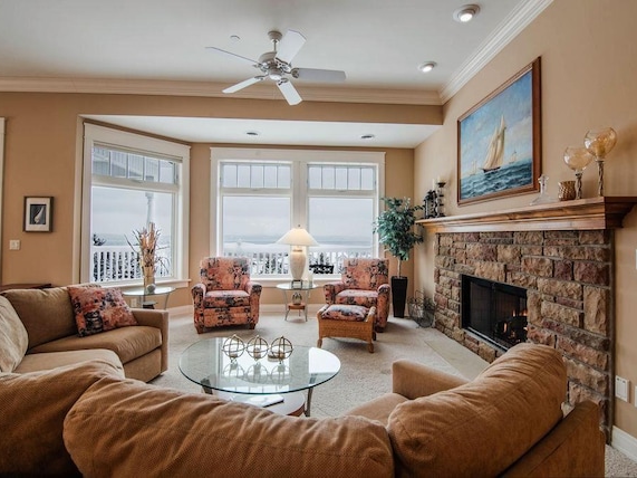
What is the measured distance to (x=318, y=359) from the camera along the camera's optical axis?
231 centimetres

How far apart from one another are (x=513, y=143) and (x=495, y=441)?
285 centimetres

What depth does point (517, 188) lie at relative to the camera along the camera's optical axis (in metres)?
2.81

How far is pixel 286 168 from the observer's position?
17.9 ft

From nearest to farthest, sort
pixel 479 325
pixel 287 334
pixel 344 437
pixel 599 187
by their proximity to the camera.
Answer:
pixel 344 437
pixel 599 187
pixel 479 325
pixel 287 334

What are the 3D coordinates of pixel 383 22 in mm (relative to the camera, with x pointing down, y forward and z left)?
(-1897, 2889, -571)

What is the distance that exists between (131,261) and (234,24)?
358 centimetres

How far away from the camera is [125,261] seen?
4.84 meters

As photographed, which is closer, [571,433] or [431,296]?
[571,433]

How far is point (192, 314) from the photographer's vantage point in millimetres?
5164

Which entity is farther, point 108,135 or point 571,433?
point 108,135

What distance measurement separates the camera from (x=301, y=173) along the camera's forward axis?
17.6 feet

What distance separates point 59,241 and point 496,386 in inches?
190

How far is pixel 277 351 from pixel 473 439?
1.83 meters

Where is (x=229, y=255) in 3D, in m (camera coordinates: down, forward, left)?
(0.26, 5.42, 1.45)

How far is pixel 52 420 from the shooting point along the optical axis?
2.61 feet

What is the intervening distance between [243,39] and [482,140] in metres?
2.55

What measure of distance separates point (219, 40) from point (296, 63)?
2.70 ft

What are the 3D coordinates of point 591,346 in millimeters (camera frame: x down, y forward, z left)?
(666, 2011, -1696)

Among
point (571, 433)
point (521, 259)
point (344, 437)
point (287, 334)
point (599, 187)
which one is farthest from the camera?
point (287, 334)

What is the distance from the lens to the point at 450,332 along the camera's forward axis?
398 centimetres

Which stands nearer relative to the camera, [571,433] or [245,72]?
[571,433]

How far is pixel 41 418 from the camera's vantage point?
0.80 m
